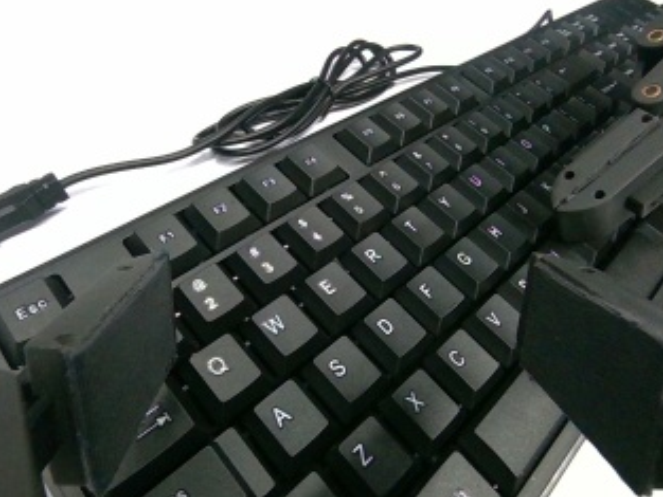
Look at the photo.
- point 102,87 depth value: 194 millimeters
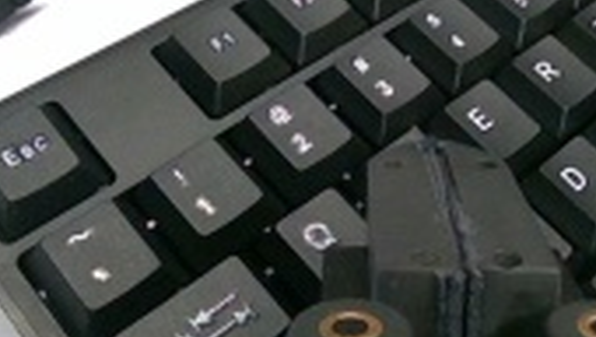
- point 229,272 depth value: 115 millimeters
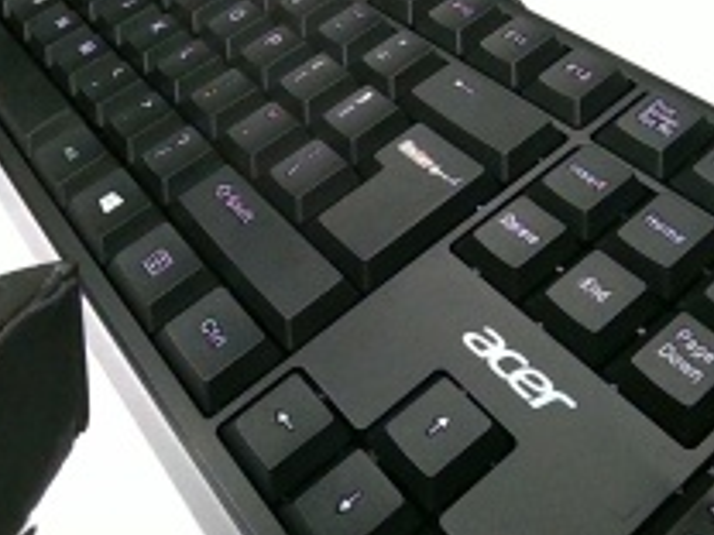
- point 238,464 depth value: 133 millimeters
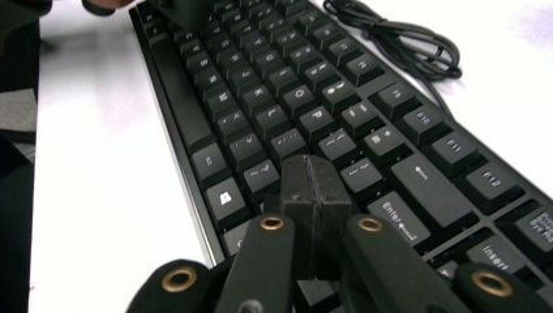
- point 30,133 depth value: 1104 millimeters
